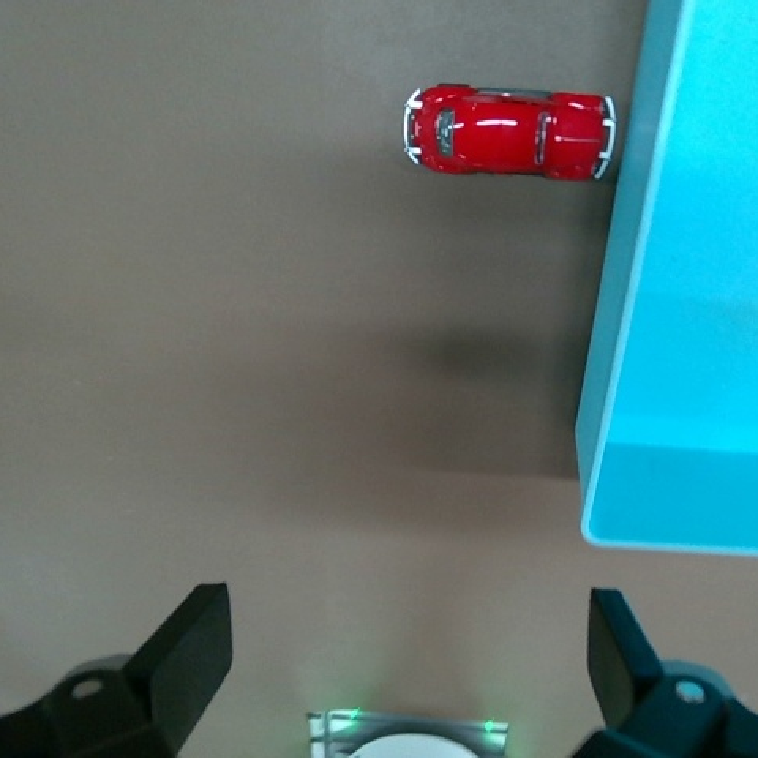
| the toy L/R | right |
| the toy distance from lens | 0.323 metres |
